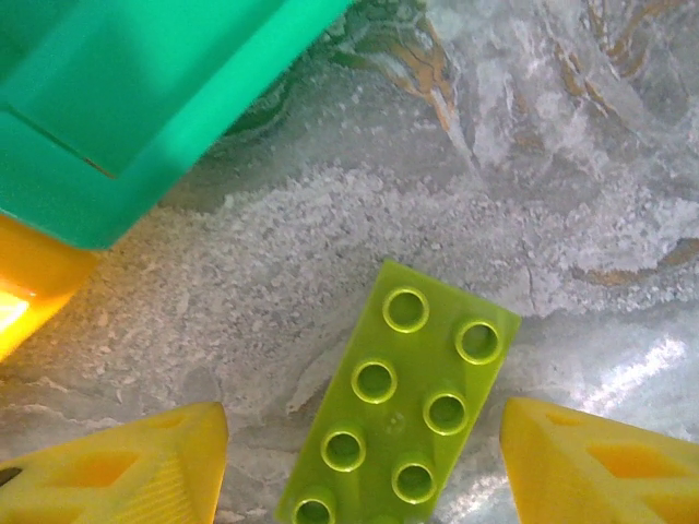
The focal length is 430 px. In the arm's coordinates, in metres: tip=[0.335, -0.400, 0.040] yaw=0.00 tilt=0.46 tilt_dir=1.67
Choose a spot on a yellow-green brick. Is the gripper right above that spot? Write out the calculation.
Yellow-green brick: at (406, 409)
Going straight down, the gripper lands at: (361, 419)
Offset right in the image ≈ 0.010 m
Offset up in the image ≈ 0.002 m
Image right, in the arm's axes = (cos(yaw), sin(yaw)) = (cos(0.00), sin(0.00)) = (1.000, 0.000)
Image up, in the arm's axes = (-sin(yaw), cos(yaw)) = (0.000, 1.000)
Move = offset right × image right + offset up × image up = 0.010 × (1.000, 0.000) + 0.002 × (0.000, 1.000) = (0.010, 0.002) m
New position = tip + move = (0.335, -0.400) + (0.010, 0.002) = (0.345, -0.398) m
Distance to move = √(0.010² + 0.002²) = 0.010 m
Lined up (within 0.02 m)? 0.010 < 0.02, so yes
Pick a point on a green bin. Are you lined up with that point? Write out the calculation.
Green bin: at (120, 98)
Going straight down, the gripper lands at: (361, 419)
Offset right in the image ≈ -0.038 m
Offset up in the image ≈ 0.062 m
Image right, in the arm's axes = (cos(yaw), sin(yaw)) = (cos(0.00), sin(0.00)) = (1.000, 0.000)
Image up, in the arm's axes = (-sin(yaw), cos(yaw)) = (0.000, 1.000)
Move = offset right × image right + offset up × image up = -0.038 × (1.000, 0.000) + 0.062 × (0.000, 1.000) = (-0.038, 0.062) m
New position = tip + move = (0.335, -0.400) + (-0.038, 0.062) = (0.297, -0.338) m
Distance to move = √((-0.038)² + 0.062²) = 0.073 m
Lined up (within 0.02 m)? 0.073 ≥ 0.02, so no
